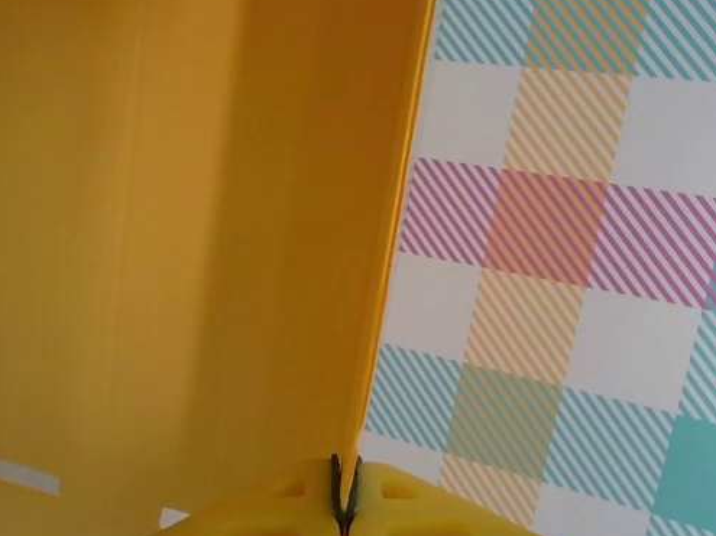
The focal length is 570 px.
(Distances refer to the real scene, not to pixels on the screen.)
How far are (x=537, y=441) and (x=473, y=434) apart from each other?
0.180 feet

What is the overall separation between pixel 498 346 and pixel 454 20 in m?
0.29

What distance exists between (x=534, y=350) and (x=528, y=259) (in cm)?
8.0

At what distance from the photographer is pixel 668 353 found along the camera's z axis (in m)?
0.47

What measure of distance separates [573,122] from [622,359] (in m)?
0.20

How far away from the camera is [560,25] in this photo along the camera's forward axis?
0.48 meters

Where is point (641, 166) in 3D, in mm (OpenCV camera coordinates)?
(230, -82, 470)

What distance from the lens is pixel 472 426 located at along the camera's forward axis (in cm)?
51.7

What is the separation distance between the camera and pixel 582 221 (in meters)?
0.48

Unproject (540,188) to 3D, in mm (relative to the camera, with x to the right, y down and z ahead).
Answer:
(155, -68, 493)

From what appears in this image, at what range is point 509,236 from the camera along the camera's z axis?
1.646 ft

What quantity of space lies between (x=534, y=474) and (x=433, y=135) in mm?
316

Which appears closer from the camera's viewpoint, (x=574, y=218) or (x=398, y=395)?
(x=574, y=218)

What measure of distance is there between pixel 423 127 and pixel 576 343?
232 millimetres

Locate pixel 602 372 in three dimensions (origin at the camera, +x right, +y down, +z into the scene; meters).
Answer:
(0.206, 0.088, 0.484)

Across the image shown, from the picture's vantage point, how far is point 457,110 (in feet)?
1.67

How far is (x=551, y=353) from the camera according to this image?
495 mm

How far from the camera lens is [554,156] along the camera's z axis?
48.9 cm

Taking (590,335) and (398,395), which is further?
(398,395)

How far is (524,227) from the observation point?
49.8 cm
